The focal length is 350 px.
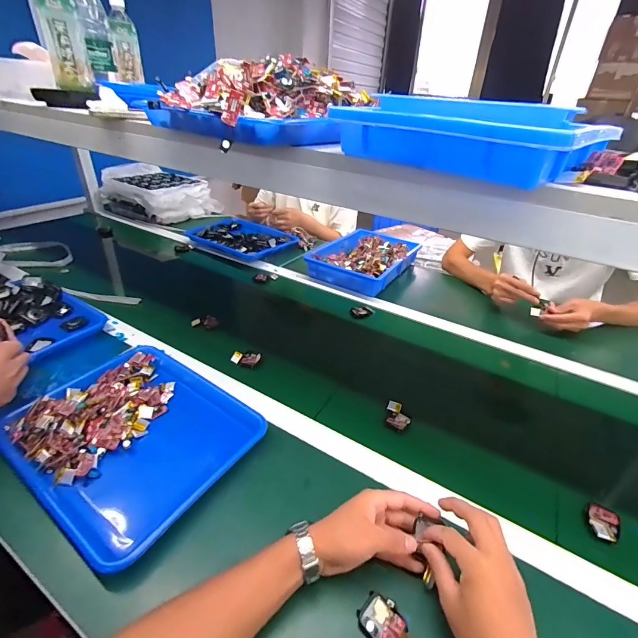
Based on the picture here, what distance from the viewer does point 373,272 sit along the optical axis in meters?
0.956

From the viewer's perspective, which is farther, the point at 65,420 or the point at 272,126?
the point at 65,420

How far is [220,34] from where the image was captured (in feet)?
6.360

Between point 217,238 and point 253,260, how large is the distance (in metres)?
0.178

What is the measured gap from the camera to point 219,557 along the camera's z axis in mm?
473

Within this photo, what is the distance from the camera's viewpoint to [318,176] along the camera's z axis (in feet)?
1.280

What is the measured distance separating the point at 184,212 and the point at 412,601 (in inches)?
50.58

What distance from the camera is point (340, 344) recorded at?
821 millimetres

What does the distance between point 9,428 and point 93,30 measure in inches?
27.85

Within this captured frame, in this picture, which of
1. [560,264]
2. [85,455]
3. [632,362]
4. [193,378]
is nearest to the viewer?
[85,455]

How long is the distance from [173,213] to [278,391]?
0.864 meters

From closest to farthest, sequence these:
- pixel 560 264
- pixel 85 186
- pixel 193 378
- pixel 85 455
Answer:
pixel 85 455, pixel 193 378, pixel 560 264, pixel 85 186

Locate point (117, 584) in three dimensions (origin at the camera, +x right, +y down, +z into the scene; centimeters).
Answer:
(-21.5, 28.4, 41.5)

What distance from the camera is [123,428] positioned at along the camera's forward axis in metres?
0.545

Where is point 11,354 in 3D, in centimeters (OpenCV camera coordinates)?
(-45.2, 4.9, 55.5)

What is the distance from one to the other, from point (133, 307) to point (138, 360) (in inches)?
9.31

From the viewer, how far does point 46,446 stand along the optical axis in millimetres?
519

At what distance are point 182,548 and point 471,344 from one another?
2.110ft

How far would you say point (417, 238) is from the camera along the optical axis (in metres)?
1.452

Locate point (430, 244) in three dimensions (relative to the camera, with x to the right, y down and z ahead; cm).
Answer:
(47.1, -31.7, 141.7)

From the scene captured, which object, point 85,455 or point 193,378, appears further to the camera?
point 193,378

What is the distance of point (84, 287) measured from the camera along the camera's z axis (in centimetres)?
139.7

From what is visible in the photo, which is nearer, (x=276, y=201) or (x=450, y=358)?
(x=450, y=358)
